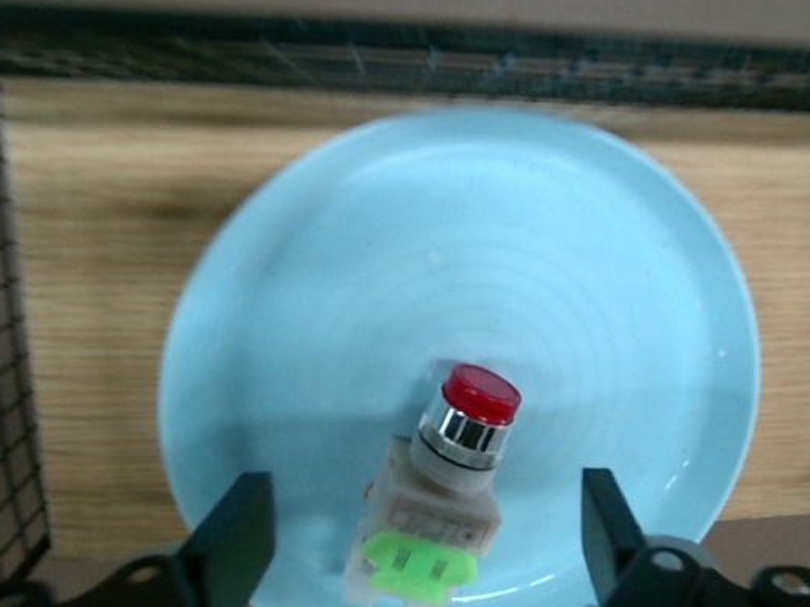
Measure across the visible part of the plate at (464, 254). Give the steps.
Physical size ≈ 19.3 cm
Edge pixels: (161, 370), (760, 370)
Apparent size = 760 - 161 = 599 px
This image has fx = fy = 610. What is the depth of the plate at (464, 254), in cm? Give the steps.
Depth = focal length × physical size / apparent size = 610 × 19.3 / 599 = 19.7 cm
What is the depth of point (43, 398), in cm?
19.8
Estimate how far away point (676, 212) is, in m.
0.202
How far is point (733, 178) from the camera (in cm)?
22.7
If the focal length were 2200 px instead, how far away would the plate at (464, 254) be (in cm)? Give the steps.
Depth = focal length × physical size / apparent size = 2200 × 19.3 / 599 = 70.9 cm
